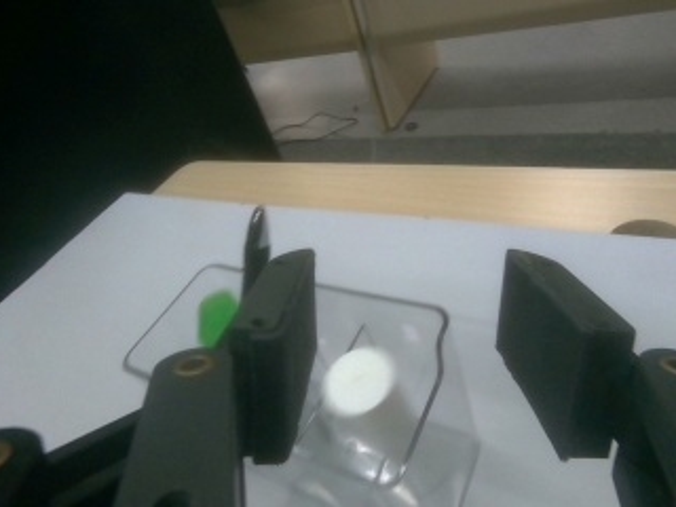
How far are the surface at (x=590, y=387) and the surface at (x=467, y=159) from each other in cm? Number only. 157.1
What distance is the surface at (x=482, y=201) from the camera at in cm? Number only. 38.5
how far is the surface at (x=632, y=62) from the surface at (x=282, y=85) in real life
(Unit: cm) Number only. 166.2
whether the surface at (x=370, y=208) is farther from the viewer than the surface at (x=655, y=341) Yes.
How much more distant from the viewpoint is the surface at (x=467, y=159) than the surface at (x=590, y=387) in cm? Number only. 147.8
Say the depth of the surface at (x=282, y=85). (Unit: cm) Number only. 251.1
